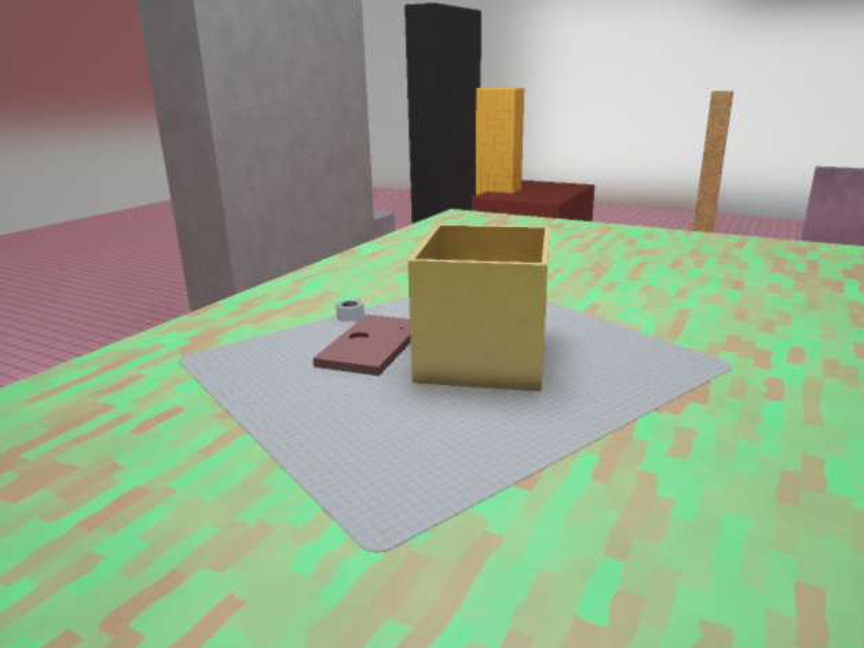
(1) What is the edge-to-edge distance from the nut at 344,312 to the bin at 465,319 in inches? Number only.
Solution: 4
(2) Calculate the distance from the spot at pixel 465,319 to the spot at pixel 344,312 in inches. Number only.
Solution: 9
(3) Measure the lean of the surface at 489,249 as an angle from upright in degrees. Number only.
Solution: 0
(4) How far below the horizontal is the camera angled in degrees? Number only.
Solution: 21
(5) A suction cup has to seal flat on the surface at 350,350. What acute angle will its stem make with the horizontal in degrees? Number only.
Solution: 90
